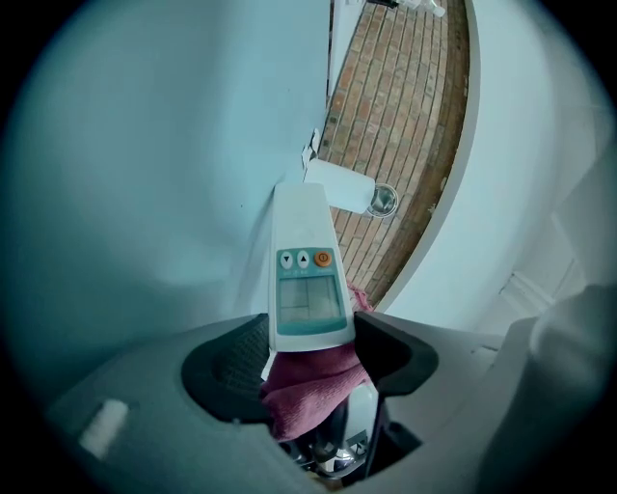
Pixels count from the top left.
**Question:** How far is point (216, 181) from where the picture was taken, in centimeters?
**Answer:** around 7.1 cm

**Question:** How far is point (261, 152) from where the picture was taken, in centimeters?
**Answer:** around 11.3 cm

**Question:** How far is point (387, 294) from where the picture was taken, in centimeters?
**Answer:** around 83.0 cm

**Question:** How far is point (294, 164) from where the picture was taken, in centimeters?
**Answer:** around 25.4 cm

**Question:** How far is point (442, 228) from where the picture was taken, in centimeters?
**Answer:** around 56.6 cm

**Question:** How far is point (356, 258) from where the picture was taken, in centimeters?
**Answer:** around 81.8 cm

